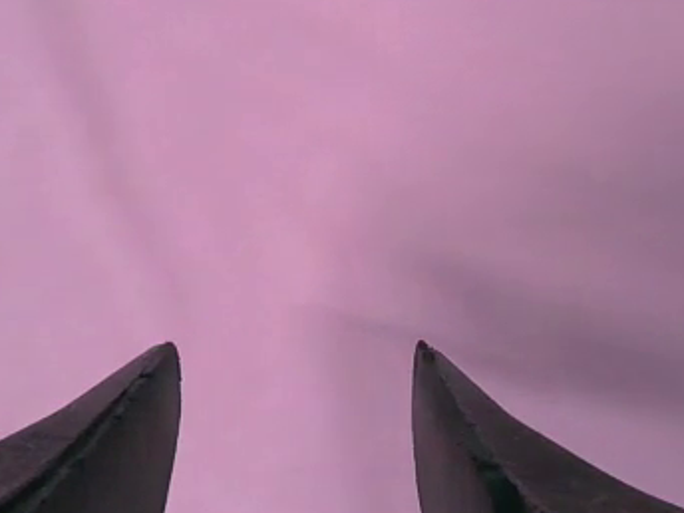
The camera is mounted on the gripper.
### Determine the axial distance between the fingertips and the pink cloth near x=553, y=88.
Roughly 79mm.

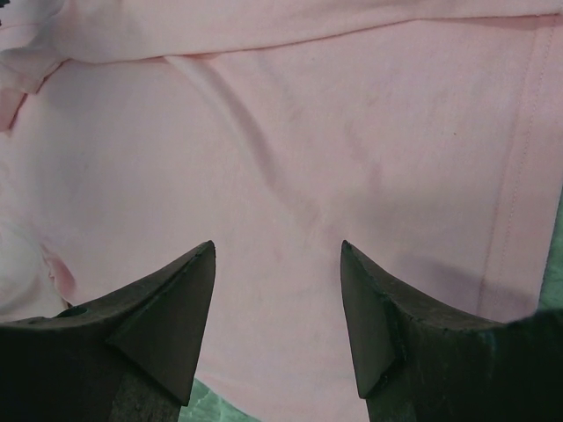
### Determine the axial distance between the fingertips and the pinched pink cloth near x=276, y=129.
Roughly 103mm.

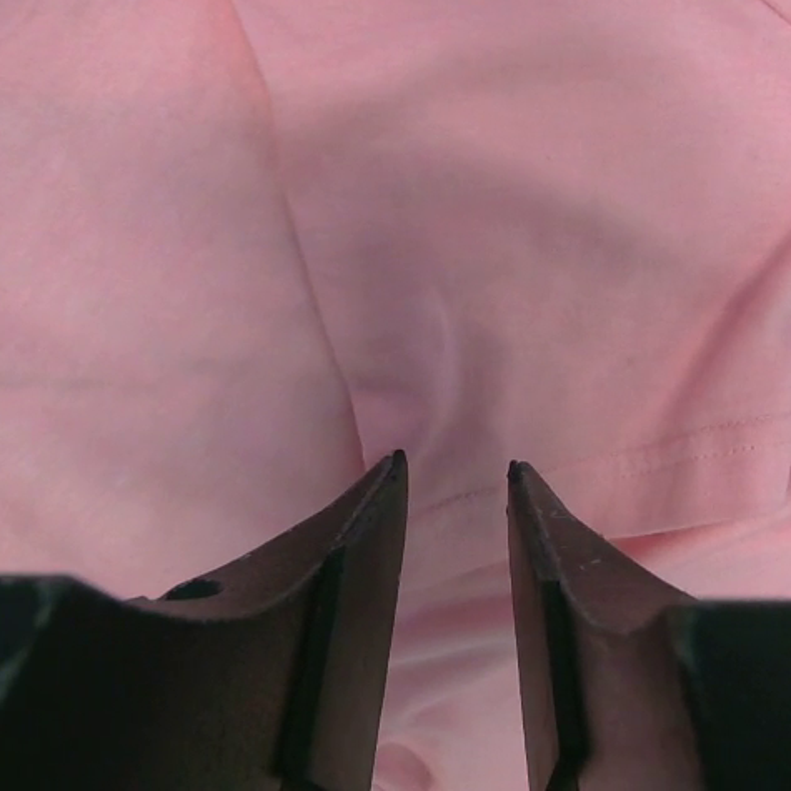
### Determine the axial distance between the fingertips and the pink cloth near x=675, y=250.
Roughly 55mm.

